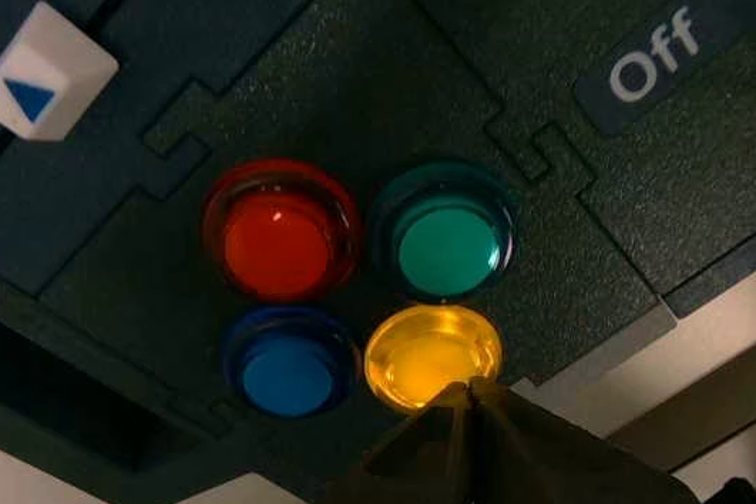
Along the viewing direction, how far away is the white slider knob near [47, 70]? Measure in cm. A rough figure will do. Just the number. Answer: 9
